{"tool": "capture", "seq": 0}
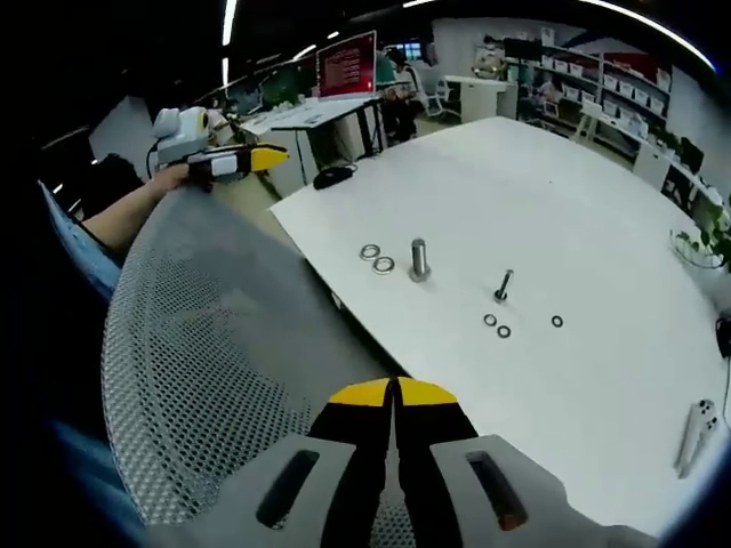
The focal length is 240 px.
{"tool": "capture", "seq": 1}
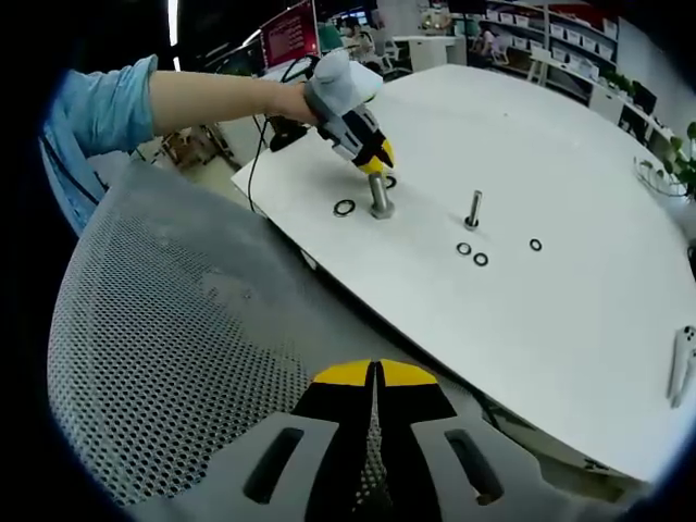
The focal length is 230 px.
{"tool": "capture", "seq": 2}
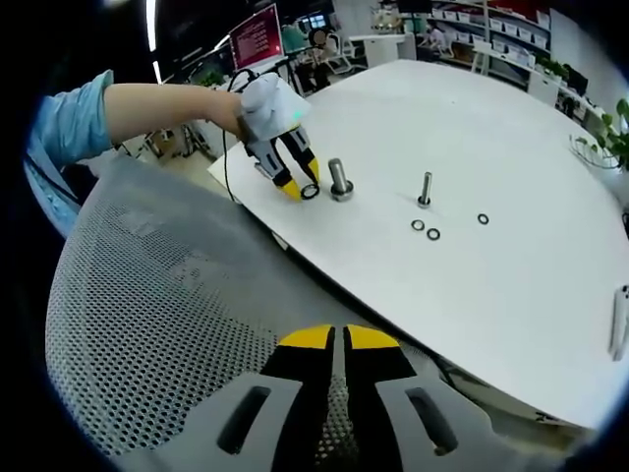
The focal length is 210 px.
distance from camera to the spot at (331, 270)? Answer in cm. Approximately 26.2 centimeters.
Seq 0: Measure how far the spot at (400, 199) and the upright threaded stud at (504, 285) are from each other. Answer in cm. Approximately 31.4 centimeters.
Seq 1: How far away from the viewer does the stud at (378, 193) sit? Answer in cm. Approximately 28.8 centimeters.
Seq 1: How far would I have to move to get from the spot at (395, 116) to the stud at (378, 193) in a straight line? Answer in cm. Approximately 35.4 centimeters.
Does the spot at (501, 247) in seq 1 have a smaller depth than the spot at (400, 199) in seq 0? Yes.
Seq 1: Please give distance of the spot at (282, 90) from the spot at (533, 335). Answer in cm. Approximately 42.0 centimeters.
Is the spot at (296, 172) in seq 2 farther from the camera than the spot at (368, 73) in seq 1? Yes.
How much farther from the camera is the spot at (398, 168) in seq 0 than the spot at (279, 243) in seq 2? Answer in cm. 29.7 centimeters.
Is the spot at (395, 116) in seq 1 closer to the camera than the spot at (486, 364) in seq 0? No.
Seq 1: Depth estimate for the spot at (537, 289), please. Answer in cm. Approximately 21.6 centimeters.
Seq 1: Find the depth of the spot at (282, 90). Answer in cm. Approximately 22.4 centimeters.
